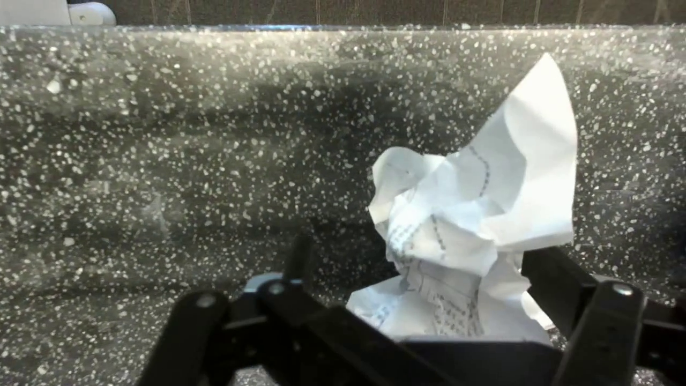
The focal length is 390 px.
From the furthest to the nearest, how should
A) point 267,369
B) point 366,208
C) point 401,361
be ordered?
1. point 366,208
2. point 267,369
3. point 401,361

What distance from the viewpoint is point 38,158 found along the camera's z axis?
0.178m

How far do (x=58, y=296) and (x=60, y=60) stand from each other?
0.116 meters

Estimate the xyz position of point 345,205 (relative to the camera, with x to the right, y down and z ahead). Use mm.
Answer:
(1, 5, 192)

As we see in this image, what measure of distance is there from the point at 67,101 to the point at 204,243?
3.38 inches

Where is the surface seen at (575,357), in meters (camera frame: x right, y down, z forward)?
(0.047, 0.033, 0.080)

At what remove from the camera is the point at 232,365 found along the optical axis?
0.368 ft

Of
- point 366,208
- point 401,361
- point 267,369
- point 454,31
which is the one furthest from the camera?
point 366,208

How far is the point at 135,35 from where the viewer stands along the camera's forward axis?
0.164m

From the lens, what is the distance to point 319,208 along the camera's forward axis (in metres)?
0.192

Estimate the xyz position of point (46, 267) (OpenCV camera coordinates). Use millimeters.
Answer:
(-147, 36, 195)

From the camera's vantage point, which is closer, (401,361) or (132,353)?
(401,361)

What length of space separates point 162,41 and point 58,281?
0.131 m

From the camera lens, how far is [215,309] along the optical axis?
10.4 centimetres

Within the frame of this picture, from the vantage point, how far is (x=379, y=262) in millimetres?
202

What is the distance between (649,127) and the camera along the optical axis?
0.186 metres

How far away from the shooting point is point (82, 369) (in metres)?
0.214

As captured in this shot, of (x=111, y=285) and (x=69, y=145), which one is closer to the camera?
(x=69, y=145)

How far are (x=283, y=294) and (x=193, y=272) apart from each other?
0.106 metres

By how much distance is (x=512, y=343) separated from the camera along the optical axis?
3.76 inches

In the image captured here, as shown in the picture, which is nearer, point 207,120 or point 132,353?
point 207,120

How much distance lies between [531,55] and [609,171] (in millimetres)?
71

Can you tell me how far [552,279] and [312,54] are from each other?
12.9 centimetres
